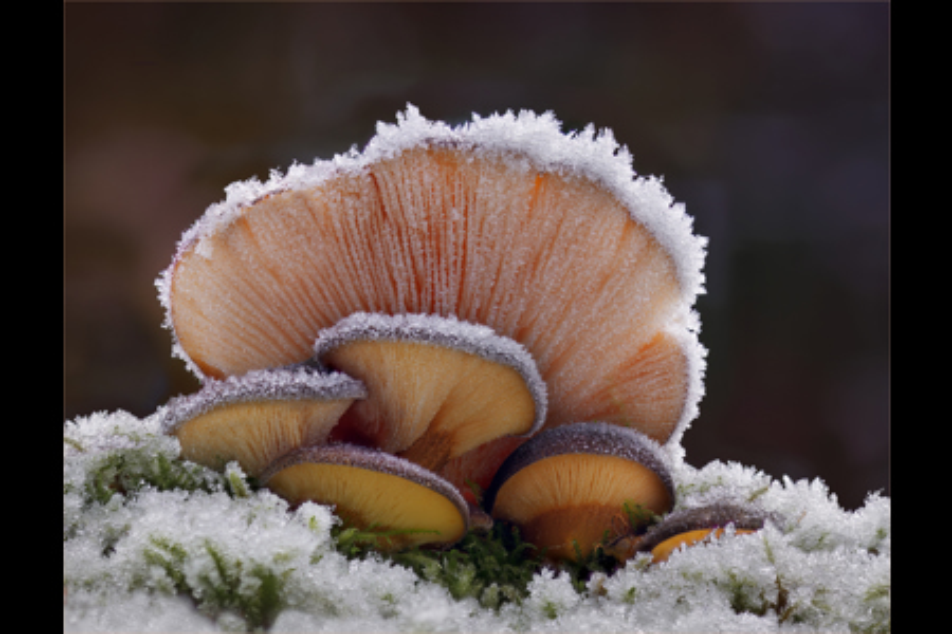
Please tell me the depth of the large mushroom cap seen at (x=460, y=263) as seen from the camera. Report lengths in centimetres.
12.0cm

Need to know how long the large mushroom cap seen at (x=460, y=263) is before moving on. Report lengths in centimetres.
6.0cm

